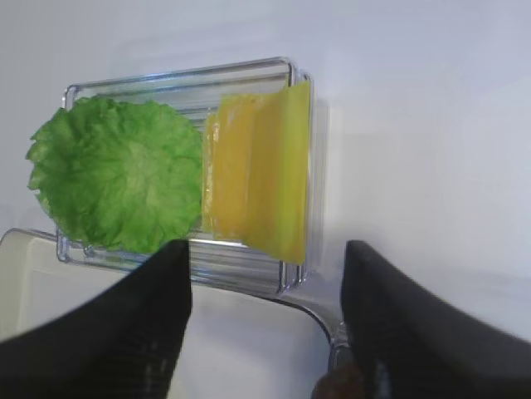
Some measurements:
**Question:** Along the direction of approach, how far does the cheese at (x=256, y=182) lie ahead of the tips?
(a) 0.255 meters
(b) 0.138 meters
(c) 0.074 meters
(d) 0.472 meters
**Answer:** b

**Question:** How far would the fingers have to move in a straight line to touch the lettuce at (x=116, y=179)?
(a) 0.239 meters
(b) 0.083 meters
(c) 0.141 meters
**Answer:** a

**Question:** How far across, left or right, is the cheese at (x=256, y=182) from the jaws?
**Answer:** Left: 0.006 meters

